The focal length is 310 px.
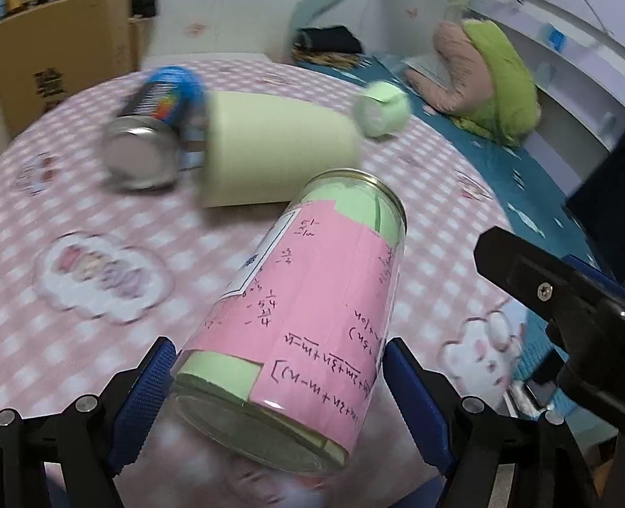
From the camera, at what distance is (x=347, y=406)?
8.5 centimetres

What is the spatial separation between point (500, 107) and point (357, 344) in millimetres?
1539

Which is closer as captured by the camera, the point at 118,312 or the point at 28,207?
the point at 118,312

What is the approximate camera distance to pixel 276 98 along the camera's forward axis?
18.9cm

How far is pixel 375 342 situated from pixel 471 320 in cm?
13.8

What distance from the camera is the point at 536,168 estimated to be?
1.318 metres

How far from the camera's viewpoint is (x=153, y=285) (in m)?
0.166

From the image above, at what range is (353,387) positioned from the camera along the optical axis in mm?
89

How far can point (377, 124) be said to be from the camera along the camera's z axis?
31.6 cm

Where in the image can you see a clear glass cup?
(302, 315)

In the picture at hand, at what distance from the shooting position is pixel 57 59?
57.4 cm

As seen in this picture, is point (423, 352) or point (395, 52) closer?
point (423, 352)

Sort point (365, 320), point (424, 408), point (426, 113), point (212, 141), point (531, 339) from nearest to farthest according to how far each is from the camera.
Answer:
point (424, 408) < point (365, 320) < point (212, 141) < point (531, 339) < point (426, 113)

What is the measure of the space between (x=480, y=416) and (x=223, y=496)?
0.114 meters

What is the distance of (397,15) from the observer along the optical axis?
1.436 m

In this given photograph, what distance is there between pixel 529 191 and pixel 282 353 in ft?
4.565

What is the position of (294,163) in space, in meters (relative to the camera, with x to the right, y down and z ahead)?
(-0.010, -0.056, 0.188)

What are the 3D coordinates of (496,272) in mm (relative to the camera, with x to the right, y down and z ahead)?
(65, 6, 96)
